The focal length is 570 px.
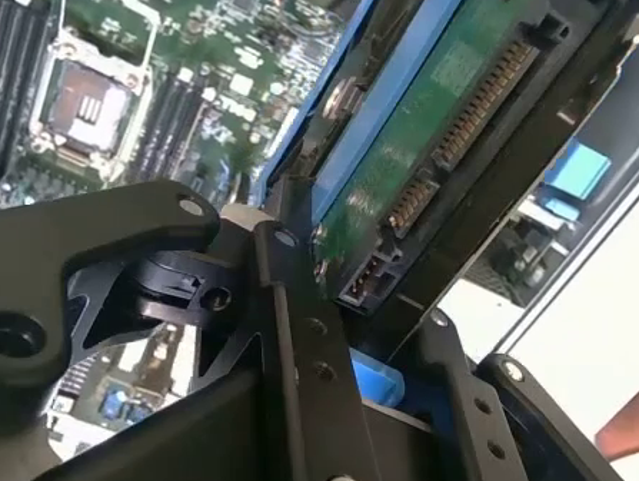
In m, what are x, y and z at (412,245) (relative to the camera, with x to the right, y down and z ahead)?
(0.018, 0.001, 0.111)

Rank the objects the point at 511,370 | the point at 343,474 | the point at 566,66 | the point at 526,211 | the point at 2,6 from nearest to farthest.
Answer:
the point at 343,474 → the point at 566,66 → the point at 511,370 → the point at 526,211 → the point at 2,6

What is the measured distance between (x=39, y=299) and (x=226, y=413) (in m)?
0.03

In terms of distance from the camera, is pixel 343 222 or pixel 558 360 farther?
pixel 558 360

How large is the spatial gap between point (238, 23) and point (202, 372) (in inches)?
13.95

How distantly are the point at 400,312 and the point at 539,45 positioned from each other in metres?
0.06

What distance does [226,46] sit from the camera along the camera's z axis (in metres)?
0.41

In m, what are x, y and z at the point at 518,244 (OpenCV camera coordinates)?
(0.131, 0.002, 0.375)

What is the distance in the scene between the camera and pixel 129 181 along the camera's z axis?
0.46 metres

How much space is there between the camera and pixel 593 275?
553 millimetres

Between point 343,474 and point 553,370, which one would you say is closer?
point 343,474

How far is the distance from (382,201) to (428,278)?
0.059 feet

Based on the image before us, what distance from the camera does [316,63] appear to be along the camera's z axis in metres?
0.42

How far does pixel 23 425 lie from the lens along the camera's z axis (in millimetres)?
66

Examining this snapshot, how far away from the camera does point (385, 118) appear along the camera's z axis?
0.13m

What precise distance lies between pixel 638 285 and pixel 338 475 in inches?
23.24

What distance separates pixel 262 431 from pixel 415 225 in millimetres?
51

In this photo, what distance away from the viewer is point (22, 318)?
0.227 feet

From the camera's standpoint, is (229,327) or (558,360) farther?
(558,360)

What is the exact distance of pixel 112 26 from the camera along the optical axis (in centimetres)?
40.5

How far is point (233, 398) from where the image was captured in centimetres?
8.1

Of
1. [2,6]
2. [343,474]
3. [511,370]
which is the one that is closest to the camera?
[343,474]

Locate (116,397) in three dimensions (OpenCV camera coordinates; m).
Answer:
(-0.150, 0.115, 0.413)
